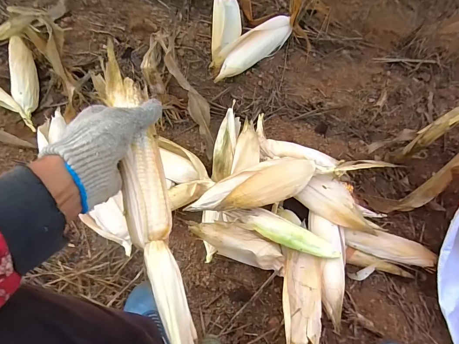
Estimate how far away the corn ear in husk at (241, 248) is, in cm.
58.7
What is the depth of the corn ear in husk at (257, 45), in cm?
81.3
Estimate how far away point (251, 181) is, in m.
0.572
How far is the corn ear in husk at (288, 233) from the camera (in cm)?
60.7
